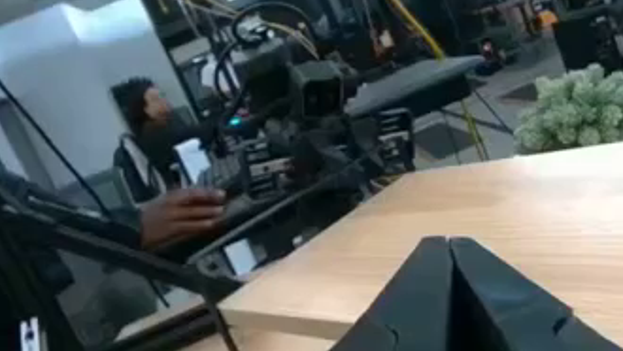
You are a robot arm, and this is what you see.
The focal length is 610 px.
1. Taking 40 centimetres as the threshold, is the spot at pixel [484, 229] beyond it from the camera?
A: No
B: Yes
A: No
2. Which of the spot at pixel [167, 342] and the spot at pixel [176, 25] is the camera farther from?
A: the spot at pixel [167, 342]
B: the spot at pixel [176, 25]
B: the spot at pixel [176, 25]
3. Of the spot at pixel [242, 191] and the spot at pixel [537, 255], which has the smaller depth?
A: the spot at pixel [242, 191]
B: the spot at pixel [537, 255]
B: the spot at pixel [537, 255]
4. Is the spot at pixel [19, 40] out past 300 centimetres from the camera?
A: No
B: Yes
B: Yes
5. Checking: how far is the spot at pixel [514, 195] from my camera right now?
A: 33.9 centimetres
B: 21.9 centimetres
A: 33.9 centimetres
